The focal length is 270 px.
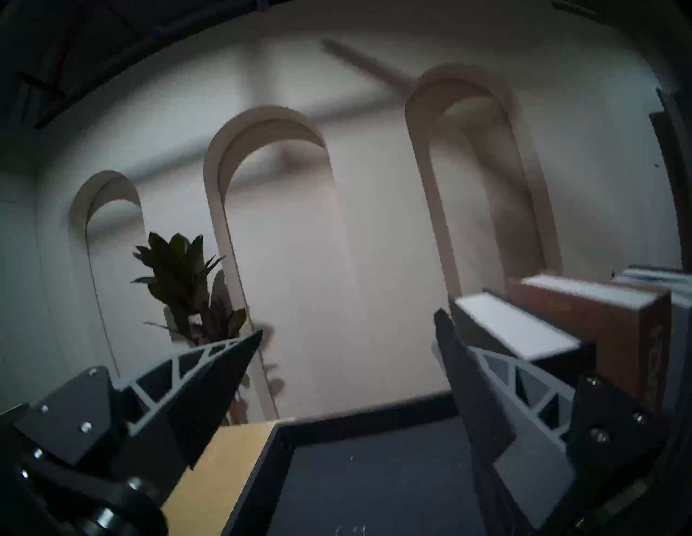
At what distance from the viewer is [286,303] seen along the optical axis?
177.8 centimetres

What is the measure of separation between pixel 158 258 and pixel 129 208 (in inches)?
36.52

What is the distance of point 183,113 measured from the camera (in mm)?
1551

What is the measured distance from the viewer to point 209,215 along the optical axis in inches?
61.92

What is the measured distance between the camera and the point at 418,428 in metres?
0.45

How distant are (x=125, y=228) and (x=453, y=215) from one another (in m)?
2.39

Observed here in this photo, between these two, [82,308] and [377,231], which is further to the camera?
[82,308]

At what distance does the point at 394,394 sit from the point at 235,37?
8.454 ft

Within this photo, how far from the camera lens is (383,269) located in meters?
1.54

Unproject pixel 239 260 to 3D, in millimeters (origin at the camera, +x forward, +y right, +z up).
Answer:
(1780, -705, 60)

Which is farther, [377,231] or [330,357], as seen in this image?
[330,357]

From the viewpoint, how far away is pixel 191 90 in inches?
60.67

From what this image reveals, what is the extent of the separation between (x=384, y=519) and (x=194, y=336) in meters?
1.45

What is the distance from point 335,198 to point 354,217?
27.1cm

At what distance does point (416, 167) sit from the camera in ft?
4.94

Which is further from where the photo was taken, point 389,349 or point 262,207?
point 262,207

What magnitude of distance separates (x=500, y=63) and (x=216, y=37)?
6.342ft

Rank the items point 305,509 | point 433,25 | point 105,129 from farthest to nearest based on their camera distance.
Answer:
1. point 105,129
2. point 433,25
3. point 305,509

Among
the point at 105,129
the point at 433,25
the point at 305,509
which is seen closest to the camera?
the point at 305,509

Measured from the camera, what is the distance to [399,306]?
1553 mm

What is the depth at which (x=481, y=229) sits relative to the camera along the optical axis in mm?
1694

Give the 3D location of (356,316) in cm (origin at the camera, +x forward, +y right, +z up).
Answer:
(174.9, 9.6, -31.4)

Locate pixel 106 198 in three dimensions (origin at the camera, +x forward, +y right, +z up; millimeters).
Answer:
(1787, -1862, 567)
